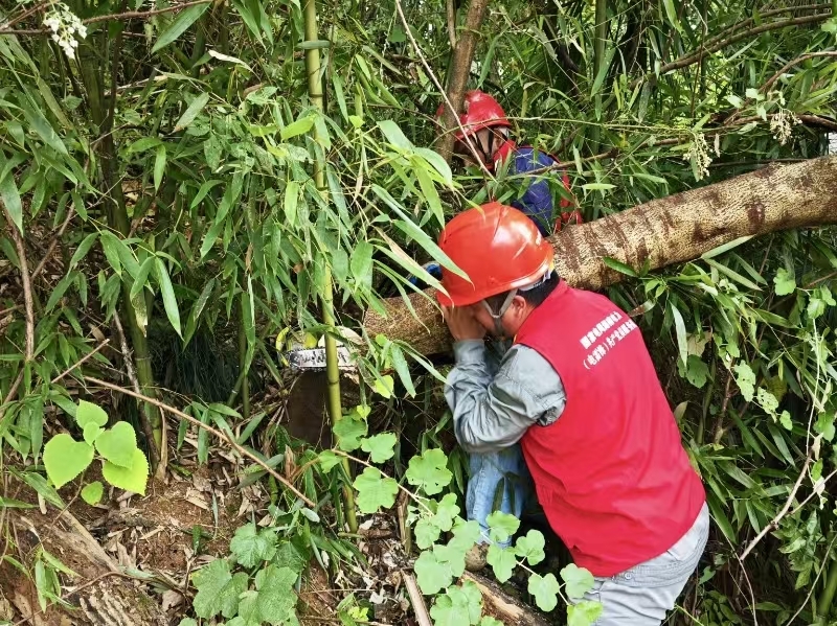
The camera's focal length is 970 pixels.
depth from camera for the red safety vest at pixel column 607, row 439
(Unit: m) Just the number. 2.243
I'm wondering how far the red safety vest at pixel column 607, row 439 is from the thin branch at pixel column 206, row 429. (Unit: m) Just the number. 0.918
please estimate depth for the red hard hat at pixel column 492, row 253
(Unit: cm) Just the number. 216.7
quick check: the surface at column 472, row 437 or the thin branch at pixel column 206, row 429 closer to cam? thin branch at pixel column 206, row 429
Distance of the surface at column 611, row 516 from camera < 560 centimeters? yes
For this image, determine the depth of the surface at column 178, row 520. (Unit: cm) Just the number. 227.9
